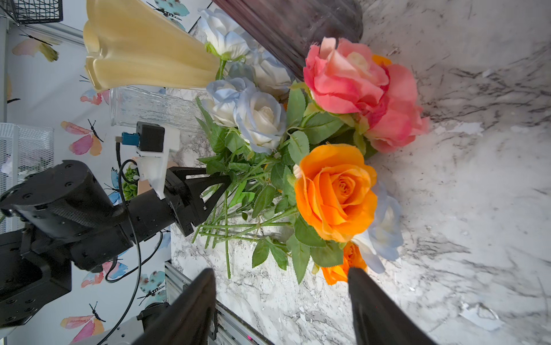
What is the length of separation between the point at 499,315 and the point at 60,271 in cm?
41.5

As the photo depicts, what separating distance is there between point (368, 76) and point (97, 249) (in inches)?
12.45

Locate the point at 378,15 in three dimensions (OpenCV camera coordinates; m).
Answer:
(0.116, -0.167, 0.221)

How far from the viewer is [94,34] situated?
0.714 ft

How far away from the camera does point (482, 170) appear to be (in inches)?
6.56

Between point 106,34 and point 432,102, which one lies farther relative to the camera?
point 106,34

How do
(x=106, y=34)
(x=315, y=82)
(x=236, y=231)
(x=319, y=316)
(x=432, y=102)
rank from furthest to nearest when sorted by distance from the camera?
(x=236, y=231), (x=319, y=316), (x=106, y=34), (x=432, y=102), (x=315, y=82)

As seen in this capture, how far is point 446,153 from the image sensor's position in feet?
0.60

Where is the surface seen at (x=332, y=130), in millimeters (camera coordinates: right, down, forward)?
(57, -39, 197)

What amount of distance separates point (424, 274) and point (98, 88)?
1.475 feet

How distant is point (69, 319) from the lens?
0.58 metres

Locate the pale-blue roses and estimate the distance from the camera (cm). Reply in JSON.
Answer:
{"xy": [256, 119], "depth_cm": 22.6}

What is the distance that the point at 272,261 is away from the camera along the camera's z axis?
13.64 inches

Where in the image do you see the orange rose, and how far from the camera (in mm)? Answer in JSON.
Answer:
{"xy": [336, 191], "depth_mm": 157}

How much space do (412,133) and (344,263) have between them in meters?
0.13

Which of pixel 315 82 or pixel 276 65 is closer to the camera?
pixel 315 82

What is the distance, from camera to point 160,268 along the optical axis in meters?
0.75

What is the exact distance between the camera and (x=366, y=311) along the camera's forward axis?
83 millimetres

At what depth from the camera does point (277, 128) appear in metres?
0.24
